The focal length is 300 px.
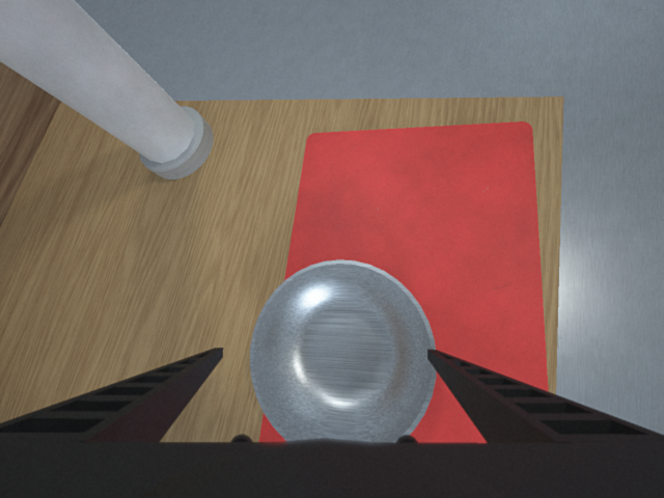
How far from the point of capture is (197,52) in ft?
4.691

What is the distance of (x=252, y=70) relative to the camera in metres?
1.308

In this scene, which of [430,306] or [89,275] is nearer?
[430,306]

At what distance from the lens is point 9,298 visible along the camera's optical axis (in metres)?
0.370

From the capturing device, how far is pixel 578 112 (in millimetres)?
918

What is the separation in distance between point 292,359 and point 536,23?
140.0cm

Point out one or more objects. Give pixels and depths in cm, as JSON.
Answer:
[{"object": "bowl", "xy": [342, 355], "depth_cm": 25.1}]

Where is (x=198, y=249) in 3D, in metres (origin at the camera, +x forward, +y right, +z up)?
(0.322, -0.145, -0.001)

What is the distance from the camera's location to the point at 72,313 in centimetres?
34.0

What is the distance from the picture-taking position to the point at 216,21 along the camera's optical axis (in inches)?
57.49

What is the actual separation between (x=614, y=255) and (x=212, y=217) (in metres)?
1.005

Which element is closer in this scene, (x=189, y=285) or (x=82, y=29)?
(x=82, y=29)

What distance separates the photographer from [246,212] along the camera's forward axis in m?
0.321

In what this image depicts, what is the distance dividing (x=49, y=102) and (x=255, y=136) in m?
0.362

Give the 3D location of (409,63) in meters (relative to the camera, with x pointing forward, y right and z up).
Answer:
(1.118, 0.292, 0.700)

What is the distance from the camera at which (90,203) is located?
381 mm

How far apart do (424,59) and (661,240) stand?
3.017 feet

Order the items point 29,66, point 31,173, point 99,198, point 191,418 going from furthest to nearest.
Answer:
point 31,173
point 99,198
point 191,418
point 29,66
